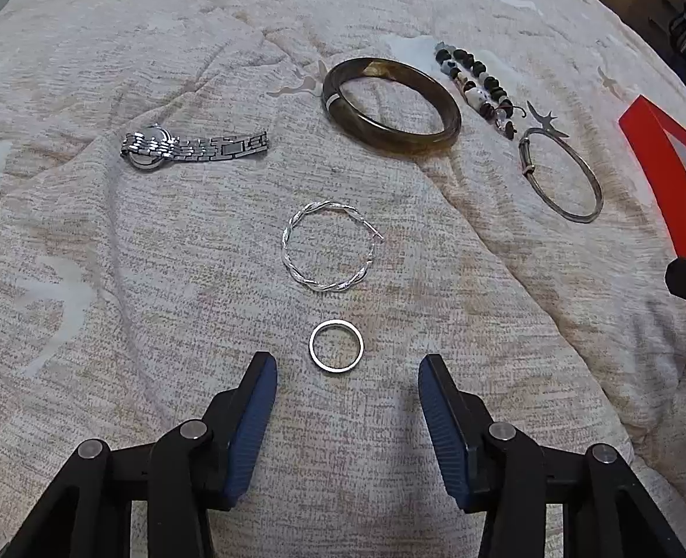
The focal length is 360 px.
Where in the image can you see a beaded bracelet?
(479, 91)

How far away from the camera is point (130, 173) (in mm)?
141

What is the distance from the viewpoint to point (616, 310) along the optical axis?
5.88 inches

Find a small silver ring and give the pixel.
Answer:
[336, 346]

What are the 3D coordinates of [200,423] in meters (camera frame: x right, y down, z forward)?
(-0.035, 0.035, 0.078)

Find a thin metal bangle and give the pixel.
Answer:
[566,214]

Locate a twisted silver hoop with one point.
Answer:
[288, 245]

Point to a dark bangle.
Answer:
[397,141]

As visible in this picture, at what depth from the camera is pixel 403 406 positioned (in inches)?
5.02

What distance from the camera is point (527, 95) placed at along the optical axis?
21.1 centimetres

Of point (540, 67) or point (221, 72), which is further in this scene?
point (540, 67)

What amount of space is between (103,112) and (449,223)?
187mm

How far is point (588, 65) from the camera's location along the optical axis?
0.936 feet

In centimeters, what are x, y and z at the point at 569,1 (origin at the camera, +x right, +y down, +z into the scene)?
(52.7, -64.2, 51.8)

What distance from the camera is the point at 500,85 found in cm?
21.0

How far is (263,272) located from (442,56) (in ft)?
0.656

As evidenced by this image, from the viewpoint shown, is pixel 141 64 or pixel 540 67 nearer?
pixel 141 64

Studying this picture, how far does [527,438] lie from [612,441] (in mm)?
108

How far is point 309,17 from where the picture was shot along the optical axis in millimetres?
213

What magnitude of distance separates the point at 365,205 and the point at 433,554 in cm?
14.7

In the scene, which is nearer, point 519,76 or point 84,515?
point 84,515

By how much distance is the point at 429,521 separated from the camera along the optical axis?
11.1cm

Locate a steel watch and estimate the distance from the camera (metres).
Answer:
(193, 147), 0.150 metres
